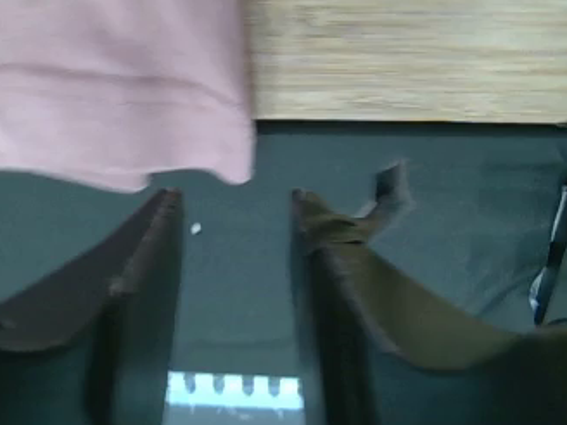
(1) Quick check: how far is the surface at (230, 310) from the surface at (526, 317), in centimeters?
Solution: Somewhere around 9.8 centimeters.
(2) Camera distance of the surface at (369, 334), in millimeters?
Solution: 81 millimeters.
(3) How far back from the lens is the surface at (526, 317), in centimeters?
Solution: Depth: 23.3 centimeters.
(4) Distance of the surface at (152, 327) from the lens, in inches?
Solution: Approximately 4.7 inches.
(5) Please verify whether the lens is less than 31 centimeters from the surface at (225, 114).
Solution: Yes
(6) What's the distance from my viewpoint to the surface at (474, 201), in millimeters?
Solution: Looks like 203 millimeters.
